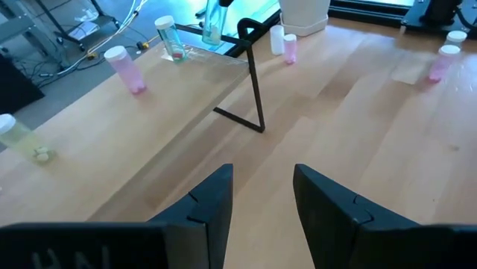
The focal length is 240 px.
**To drop the bottle at <116, 55> out of the shot soonest, which way should the camera pan, left or right?**
right

**With x increasing rightward, is the step dx from the image centre to the bottle at <116, 55> positive?**
no

